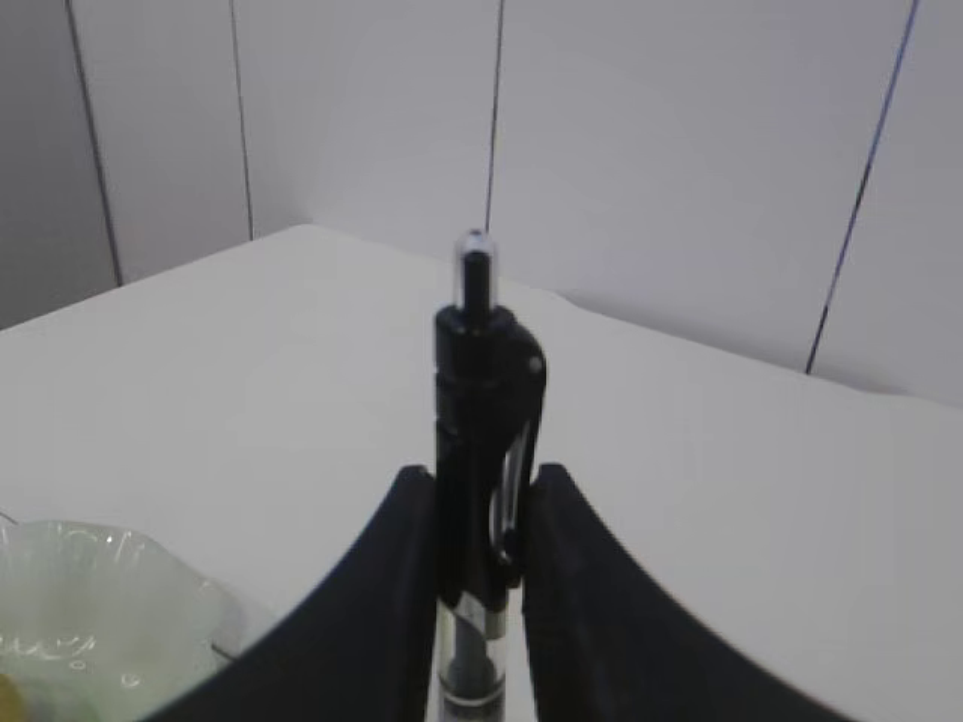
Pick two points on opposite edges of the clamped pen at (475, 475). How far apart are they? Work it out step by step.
Real size ≈ 1.4 cm
Edge pixels: (436, 476), (530, 475)
Size in the image = sqrt((530 - 436)^2 + (476 - 475)^2) = 94 px
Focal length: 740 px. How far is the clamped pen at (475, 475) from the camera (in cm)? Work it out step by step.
Depth = focal length * real size / size in the image = 740 * 1.4 / 94 = 11.0 cm
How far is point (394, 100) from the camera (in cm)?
90.8
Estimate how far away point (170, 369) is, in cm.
69.5
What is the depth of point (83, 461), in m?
0.568
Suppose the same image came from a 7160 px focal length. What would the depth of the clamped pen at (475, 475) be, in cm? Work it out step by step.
Depth = focal length * real size / size in the image = 7160 * 1.4 / 94 = 106.6 cm
